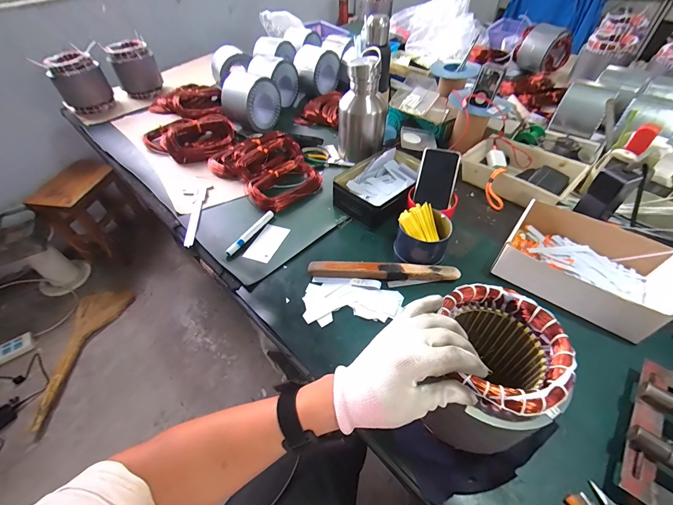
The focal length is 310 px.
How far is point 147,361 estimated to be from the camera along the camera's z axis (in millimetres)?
1313

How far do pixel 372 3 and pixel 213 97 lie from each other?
120.3 centimetres

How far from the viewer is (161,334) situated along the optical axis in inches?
55.15

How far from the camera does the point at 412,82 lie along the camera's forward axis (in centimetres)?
97.4

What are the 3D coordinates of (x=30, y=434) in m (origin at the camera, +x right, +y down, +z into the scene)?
(-1.128, 0.672, 1.145)

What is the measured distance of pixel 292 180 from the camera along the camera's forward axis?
2.664 feet

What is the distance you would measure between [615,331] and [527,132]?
2.015 feet

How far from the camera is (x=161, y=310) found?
1486 mm

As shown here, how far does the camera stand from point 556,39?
120.0 cm

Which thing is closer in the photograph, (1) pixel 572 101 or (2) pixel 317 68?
(1) pixel 572 101

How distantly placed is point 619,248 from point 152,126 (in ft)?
4.44

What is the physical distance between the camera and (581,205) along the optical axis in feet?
2.23

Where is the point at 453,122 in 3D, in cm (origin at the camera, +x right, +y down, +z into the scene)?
(34.0, -37.6, 89.8)

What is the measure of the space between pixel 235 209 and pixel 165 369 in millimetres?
904

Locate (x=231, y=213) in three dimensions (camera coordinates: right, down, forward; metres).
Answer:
(-0.253, -0.093, 0.744)

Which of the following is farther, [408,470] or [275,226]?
[275,226]

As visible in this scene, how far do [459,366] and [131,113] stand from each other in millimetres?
1335

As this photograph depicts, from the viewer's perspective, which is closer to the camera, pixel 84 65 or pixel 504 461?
pixel 504 461

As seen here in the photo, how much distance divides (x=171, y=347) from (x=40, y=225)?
0.82 m

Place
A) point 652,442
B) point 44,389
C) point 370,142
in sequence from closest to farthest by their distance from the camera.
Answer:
point 652,442
point 370,142
point 44,389

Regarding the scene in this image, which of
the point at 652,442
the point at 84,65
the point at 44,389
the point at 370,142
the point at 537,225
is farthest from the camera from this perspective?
the point at 44,389

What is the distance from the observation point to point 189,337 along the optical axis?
1.37 metres

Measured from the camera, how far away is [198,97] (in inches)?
45.65
